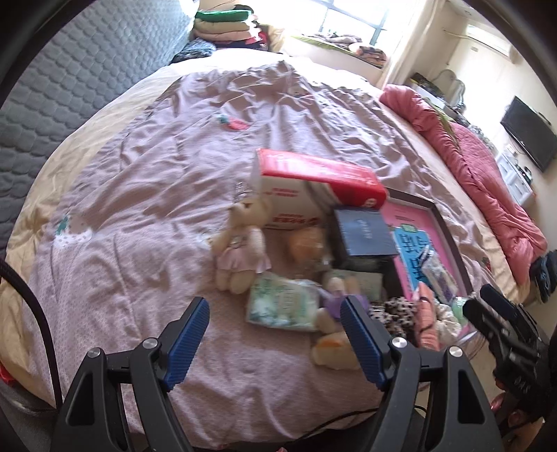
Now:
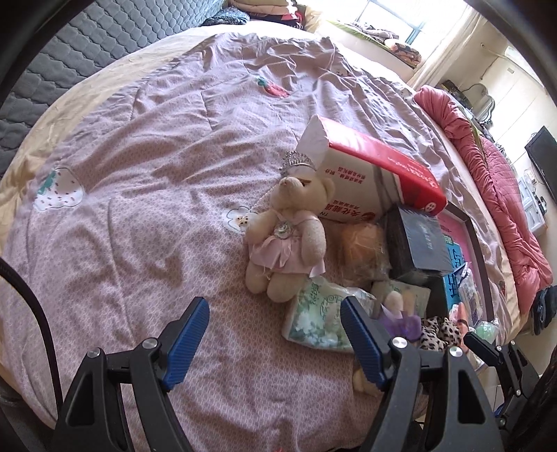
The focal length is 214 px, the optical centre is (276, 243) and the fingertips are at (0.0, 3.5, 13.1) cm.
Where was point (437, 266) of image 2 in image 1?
[377, 252]
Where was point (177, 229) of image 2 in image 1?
[164, 251]
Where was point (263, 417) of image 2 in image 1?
[236, 385]
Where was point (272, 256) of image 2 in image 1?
[229, 261]
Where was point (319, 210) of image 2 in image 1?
[262, 223]
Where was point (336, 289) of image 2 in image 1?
[283, 281]
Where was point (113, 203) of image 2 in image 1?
[117, 237]
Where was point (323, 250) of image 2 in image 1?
[260, 251]
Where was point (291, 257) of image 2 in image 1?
[242, 260]
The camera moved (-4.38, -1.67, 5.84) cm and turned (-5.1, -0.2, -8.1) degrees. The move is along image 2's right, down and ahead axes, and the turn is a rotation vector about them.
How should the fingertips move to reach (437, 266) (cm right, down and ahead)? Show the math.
Same point in image 1: (377, 252)
Lens distortion: too large to triangulate
Depth by eye ≈ 16.5 cm
Right of the camera ≈ 15.8 cm
Down from the camera ≈ 2.3 cm
From the fingertips = (right, down, depth) - fingertips = (15.8, 2.3, 16.5) - (0.0, 3.5, 13.1) = (15.8, -1.2, 3.4) cm
Would the fingertips close on that exact spot? no
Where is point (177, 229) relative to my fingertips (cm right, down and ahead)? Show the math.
Same point in image 1: (164, 251)
Lens distortion: large, but it mostly cancels out here
Corrected for the turn = (164, 251) rotated by (5.1, 0.2, 8.1) degrees = (166, 216)
Parallax in y = 216 - 229 = -13 px
Pixels from centre = 216 - 243 = -27 px
Depth = (focal length × move down - pixels from centre × move ahead) / parallax = (214 × (-1.67) - (-27) × 5.84) / (-13) = (-357.38 - (-157.68)) / (-13) = -199.7 / (-13) = 15.4 cm
Right of the camera ≈ -7.6 cm
Down from the camera ≈ -1.0 cm
From the fingertips = (right, down, depth) - fingertips = (-7.6, -1.0, 15.4) - (0.0, 3.5, 13.1) = (-7.6, -4.5, 2.3) cm
Would the fingertips close on that exact spot? no
